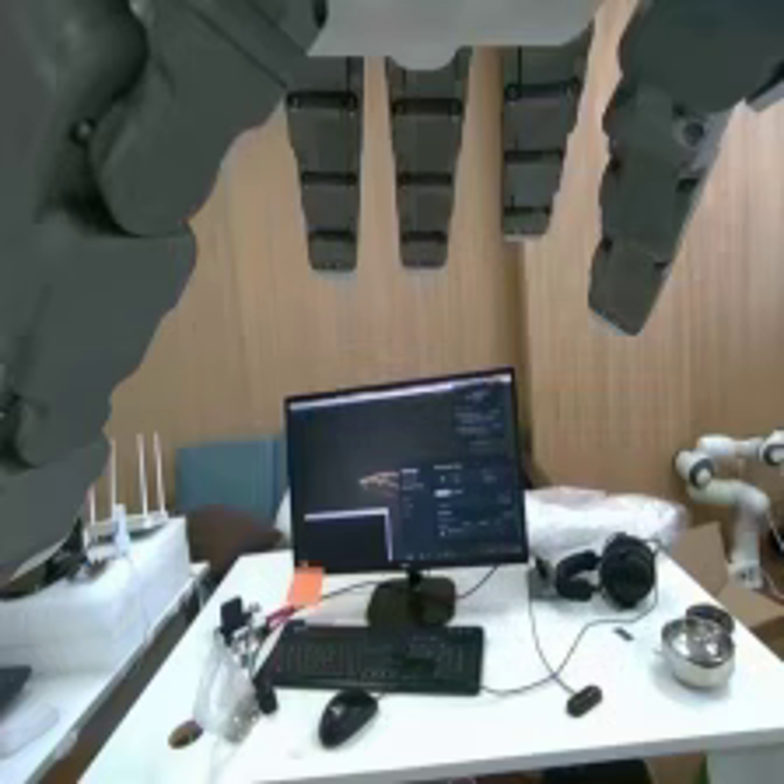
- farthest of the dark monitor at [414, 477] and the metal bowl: The dark monitor.
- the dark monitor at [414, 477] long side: 52 centimeters.
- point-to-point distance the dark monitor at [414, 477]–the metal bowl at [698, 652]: 58 centimeters.
